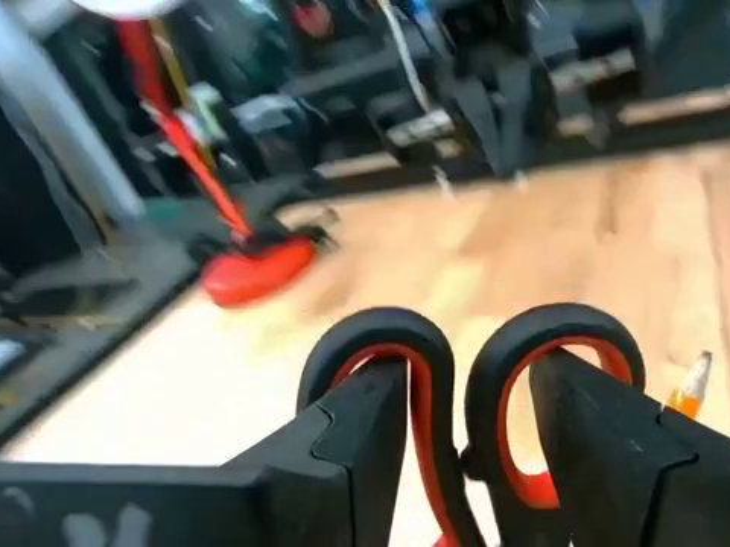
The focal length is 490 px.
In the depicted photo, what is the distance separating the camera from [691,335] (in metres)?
0.310

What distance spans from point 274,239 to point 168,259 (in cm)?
355.3

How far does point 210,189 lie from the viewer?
64.6cm

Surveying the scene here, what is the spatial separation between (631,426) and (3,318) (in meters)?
4.635

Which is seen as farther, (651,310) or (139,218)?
(139,218)

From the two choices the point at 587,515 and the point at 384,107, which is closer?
the point at 587,515

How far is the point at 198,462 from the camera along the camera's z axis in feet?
1.281

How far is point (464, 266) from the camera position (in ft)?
1.620

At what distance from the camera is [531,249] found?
0.475 meters

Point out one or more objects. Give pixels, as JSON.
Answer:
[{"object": "orange pencil", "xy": [689, 382]}, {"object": "red-handled scissors", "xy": [470, 398]}]

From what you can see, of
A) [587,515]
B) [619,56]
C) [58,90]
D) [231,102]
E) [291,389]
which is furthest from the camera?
[58,90]

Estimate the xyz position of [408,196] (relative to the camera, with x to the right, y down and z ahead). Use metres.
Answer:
(0.065, -0.112, 0.721)

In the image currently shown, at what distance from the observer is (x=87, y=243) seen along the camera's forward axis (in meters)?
4.827

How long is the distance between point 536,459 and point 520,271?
21.0 centimetres

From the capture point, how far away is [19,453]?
1.627ft

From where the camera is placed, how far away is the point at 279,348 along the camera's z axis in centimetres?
49.1

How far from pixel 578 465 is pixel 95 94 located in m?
5.693

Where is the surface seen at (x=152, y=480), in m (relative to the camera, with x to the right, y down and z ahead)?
(-0.015, 0.015, 0.037)
